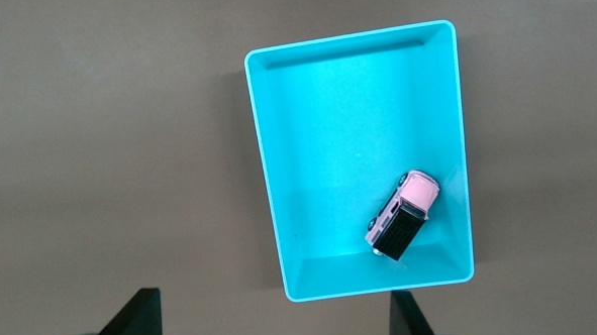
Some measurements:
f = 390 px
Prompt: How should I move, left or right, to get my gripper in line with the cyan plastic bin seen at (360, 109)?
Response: Right.

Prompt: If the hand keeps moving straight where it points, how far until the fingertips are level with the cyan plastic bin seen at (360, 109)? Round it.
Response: Approx. 41 centimeters.

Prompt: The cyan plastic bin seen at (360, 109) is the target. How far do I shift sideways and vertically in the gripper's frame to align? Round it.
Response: Right by 9 centimeters, up by 8 centimeters.

